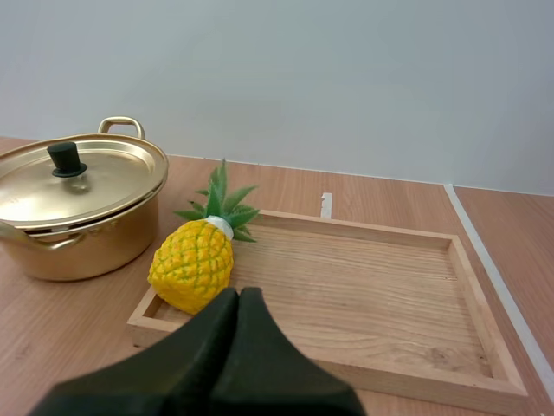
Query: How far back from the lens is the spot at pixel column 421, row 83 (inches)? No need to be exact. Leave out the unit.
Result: 16
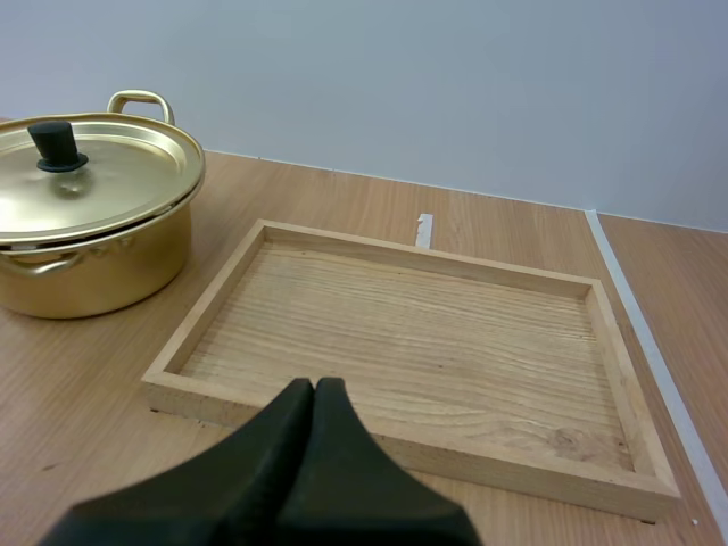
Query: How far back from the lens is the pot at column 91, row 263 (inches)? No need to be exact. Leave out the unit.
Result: 10
